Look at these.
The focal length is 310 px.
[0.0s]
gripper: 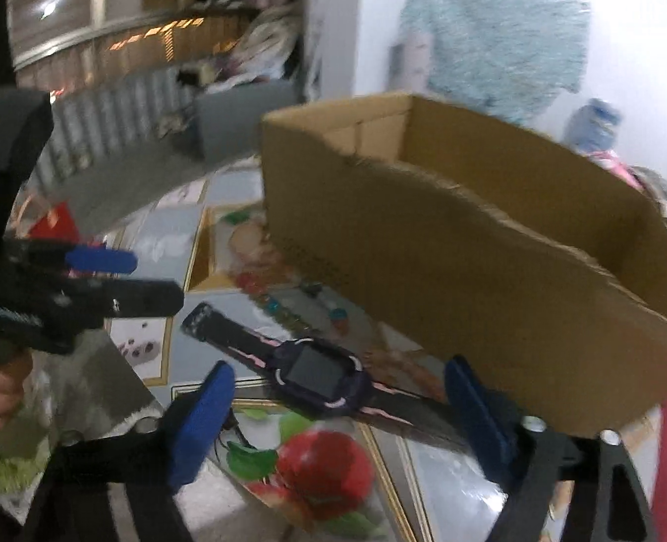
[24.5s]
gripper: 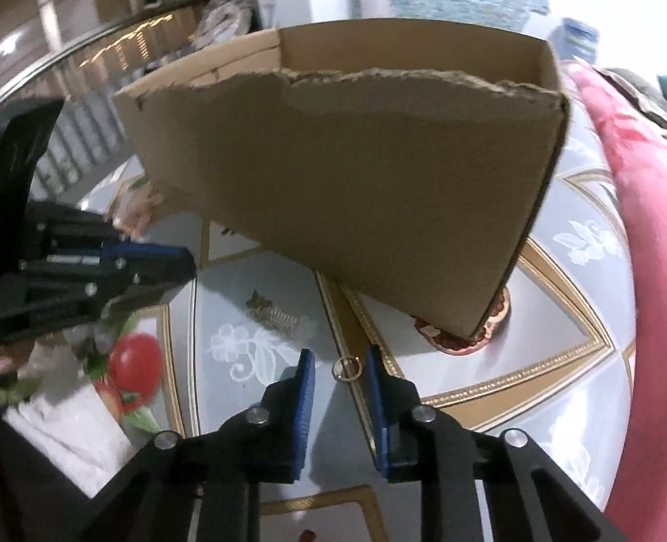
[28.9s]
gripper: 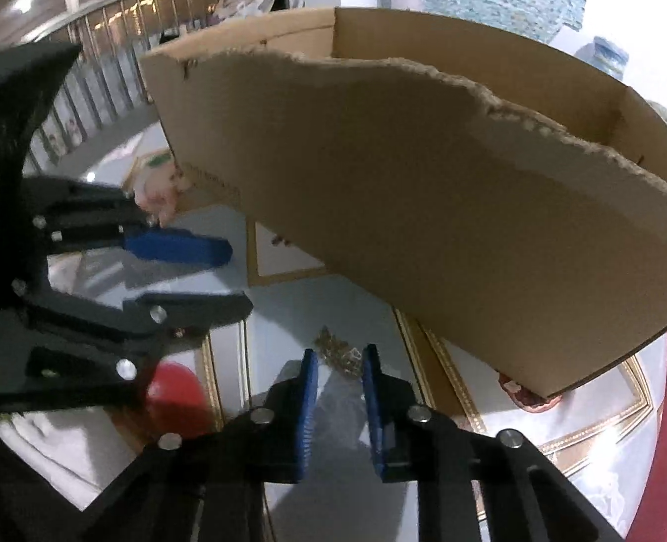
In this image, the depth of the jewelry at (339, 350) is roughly 13.7 cm.
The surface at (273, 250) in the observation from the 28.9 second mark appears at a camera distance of 17.5 cm.
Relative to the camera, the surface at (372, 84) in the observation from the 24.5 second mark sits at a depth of 7.0 cm.
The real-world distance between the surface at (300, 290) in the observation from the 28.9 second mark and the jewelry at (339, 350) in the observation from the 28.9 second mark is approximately 3.9 cm.
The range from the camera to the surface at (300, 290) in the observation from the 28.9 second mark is 15.8 cm.
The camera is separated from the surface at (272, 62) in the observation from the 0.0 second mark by 155.6 cm.
